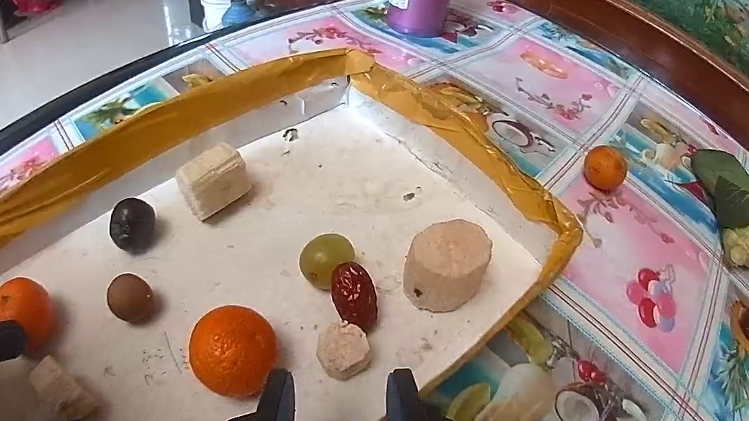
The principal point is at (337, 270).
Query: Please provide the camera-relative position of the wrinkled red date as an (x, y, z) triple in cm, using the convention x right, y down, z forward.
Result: (0.7, 0.7, 17.7)
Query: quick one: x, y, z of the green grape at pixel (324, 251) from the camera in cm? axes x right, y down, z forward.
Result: (-0.5, -0.8, 19.1)
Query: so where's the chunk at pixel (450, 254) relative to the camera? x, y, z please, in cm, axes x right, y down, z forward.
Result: (4.9, -0.6, 18.0)
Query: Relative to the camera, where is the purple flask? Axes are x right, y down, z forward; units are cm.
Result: (8.6, -25.5, 36.6)
